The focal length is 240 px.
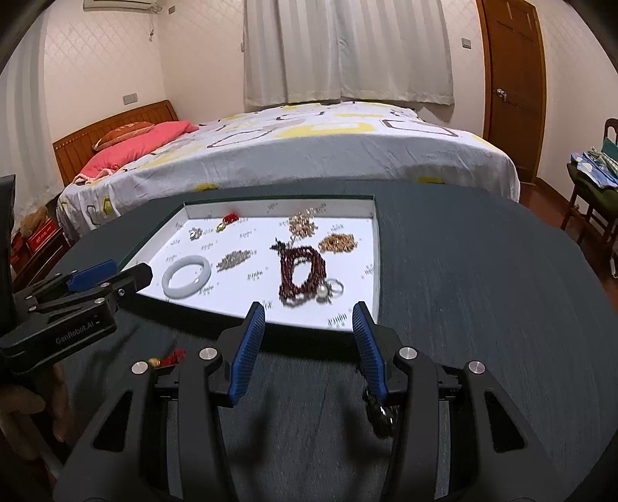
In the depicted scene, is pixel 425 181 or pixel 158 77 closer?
pixel 425 181

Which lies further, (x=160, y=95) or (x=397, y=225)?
(x=160, y=95)

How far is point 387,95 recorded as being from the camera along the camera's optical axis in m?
1.428

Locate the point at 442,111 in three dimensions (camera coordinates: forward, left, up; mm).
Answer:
(1455, -1074, 1106)

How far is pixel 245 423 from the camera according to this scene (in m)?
0.133

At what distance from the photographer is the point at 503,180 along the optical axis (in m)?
0.433

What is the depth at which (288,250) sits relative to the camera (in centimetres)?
27.0

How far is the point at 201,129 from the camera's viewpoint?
53.24 inches

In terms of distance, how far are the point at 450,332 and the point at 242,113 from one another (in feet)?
7.014

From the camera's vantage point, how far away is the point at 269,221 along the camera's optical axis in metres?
0.348

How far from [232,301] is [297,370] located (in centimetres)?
10.2

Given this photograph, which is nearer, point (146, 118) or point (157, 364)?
point (157, 364)

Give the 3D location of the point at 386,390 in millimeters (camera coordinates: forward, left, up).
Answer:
(62, -24, -45)

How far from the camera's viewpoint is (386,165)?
1.598 ft

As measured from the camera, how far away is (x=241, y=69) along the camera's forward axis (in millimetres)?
1516

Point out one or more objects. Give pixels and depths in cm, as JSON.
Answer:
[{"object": "tray", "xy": [377, 251], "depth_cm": 23.5}]

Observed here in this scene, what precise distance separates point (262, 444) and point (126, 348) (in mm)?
181

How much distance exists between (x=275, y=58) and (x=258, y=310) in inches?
78.49
